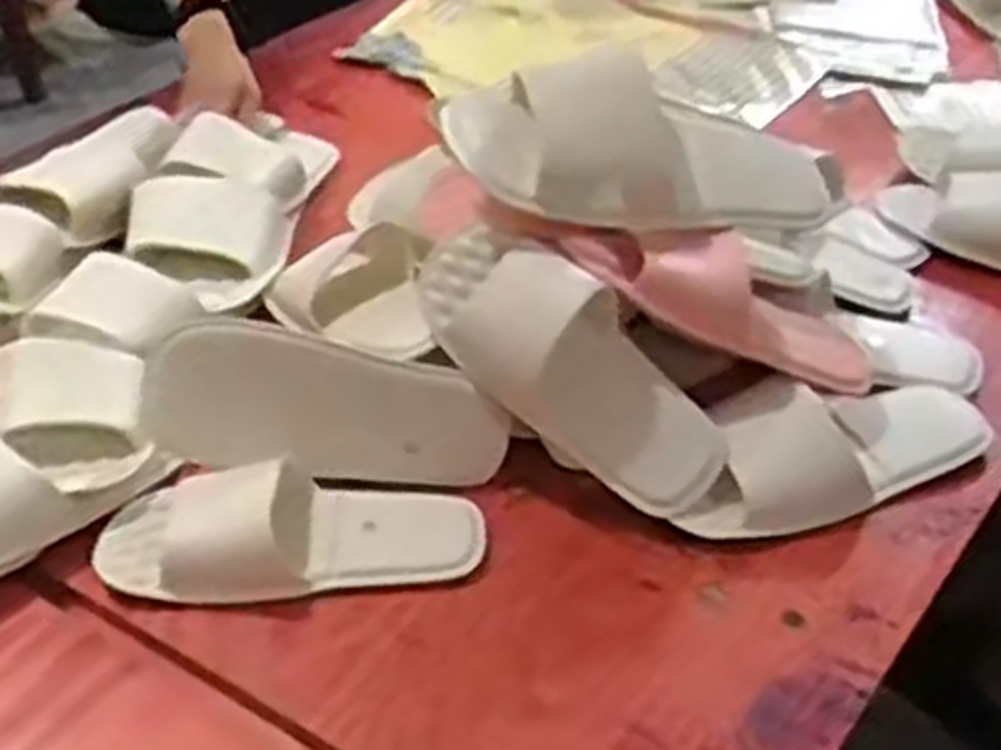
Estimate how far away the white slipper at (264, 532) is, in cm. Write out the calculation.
Opposite edges: (92, 552), (479, 507)
Physical span parallel to the image plane ≈ 24.8 cm
Apparent span = √((479 − 92)² + (552 − 507)²) = 390 px
Focal length ≈ 1280 px
Depth = focal length × physical span / apparent span = 1280 × 24.8 / 390 = 81.4 cm
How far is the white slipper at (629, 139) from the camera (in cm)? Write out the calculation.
Opposite edges: (447, 149), (810, 151)
Physical span parallel to the image plane ≈ 24.9 cm
Apparent span = √((810 − 447)² + (151 − 149)²) = 363 px
Depth = focal length × physical span / apparent span = 1280 × 24.9 / 363 = 87.8 cm
